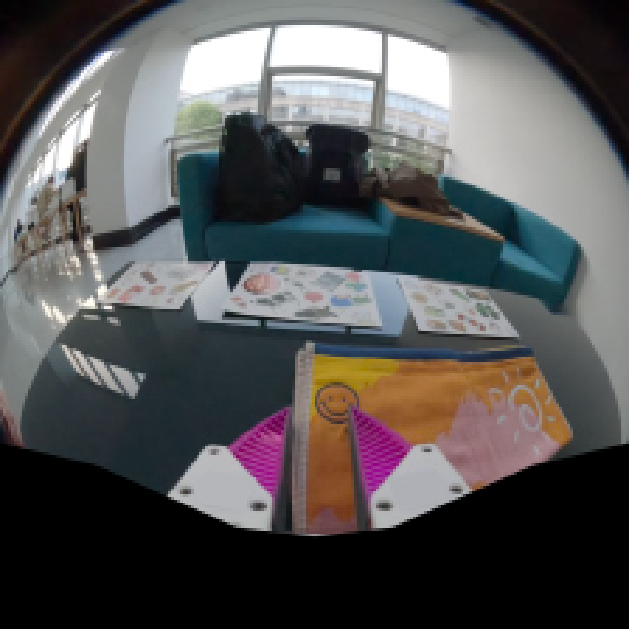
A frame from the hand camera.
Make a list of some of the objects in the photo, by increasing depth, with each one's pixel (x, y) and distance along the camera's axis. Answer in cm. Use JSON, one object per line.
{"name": "orange fabric pouch", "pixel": [492, 414], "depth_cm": 18.6}
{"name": "white sticker sheet", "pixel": [153, 285], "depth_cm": 35.3}
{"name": "white sticker sheet", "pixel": [338, 296], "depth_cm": 35.6}
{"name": "white sticker sheet", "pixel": [433, 304], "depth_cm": 35.9}
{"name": "black bag", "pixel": [259, 167], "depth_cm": 63.7}
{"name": "brown jacket", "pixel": [405, 183], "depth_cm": 71.2}
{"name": "teal sofa", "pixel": [369, 237], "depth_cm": 71.4}
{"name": "black bag", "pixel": [335, 169], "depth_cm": 95.6}

